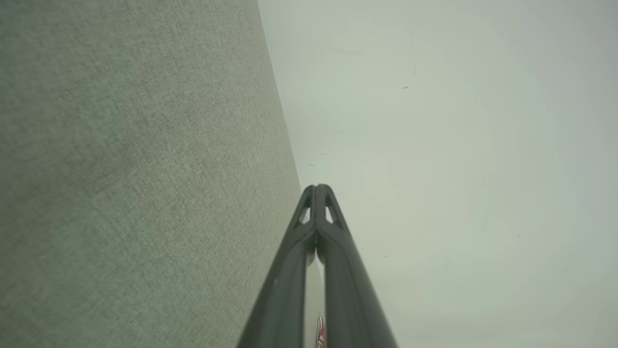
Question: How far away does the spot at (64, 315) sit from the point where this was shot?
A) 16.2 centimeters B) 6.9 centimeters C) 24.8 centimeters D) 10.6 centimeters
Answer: D) 10.6 centimeters

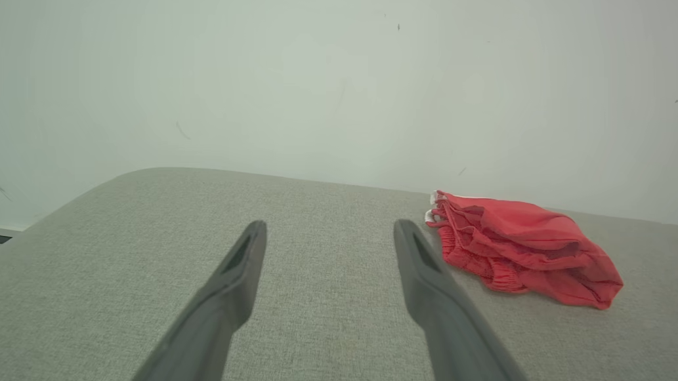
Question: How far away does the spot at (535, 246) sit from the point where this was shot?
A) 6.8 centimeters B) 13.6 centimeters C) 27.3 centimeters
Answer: C) 27.3 centimeters

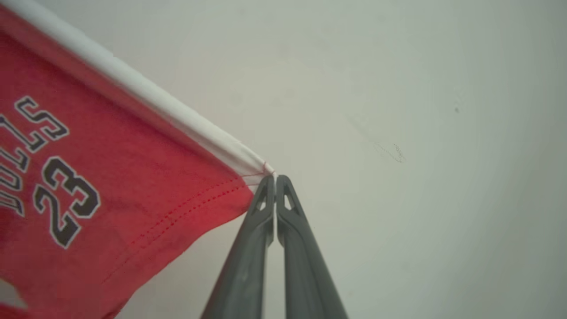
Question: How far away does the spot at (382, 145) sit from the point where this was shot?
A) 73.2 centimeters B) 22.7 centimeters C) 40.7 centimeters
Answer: B) 22.7 centimeters

